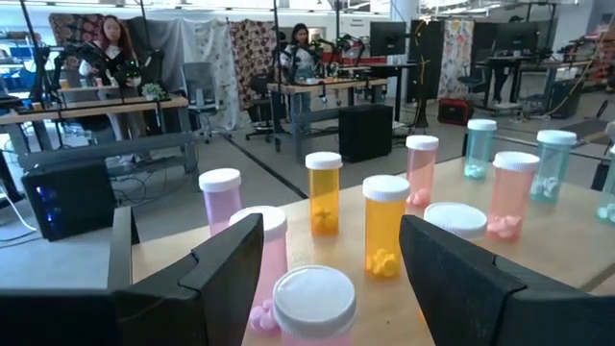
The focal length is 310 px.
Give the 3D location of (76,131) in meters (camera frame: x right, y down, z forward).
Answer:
(-2.052, -0.392, 2.711)

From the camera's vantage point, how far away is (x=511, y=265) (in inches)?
2.74

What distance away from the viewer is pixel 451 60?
5052mm

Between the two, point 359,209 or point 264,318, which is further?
point 359,209

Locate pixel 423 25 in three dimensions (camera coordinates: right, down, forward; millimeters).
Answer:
(1524, -2010, 4133)

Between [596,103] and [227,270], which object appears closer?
[227,270]

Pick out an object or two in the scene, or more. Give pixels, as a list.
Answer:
- pink bottle [313,308]

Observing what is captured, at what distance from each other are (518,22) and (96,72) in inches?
208.64

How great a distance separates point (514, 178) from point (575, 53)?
5984 millimetres

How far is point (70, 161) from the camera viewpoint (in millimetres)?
2234

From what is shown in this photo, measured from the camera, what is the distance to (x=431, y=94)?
467.7 centimetres

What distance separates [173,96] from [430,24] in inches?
140.32

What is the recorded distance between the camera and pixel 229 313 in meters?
0.07

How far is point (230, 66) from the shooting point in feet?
14.26

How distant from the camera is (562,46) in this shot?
454.8cm

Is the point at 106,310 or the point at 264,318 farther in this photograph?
the point at 264,318

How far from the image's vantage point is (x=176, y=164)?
295.2 cm

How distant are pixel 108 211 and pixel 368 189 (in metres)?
2.65
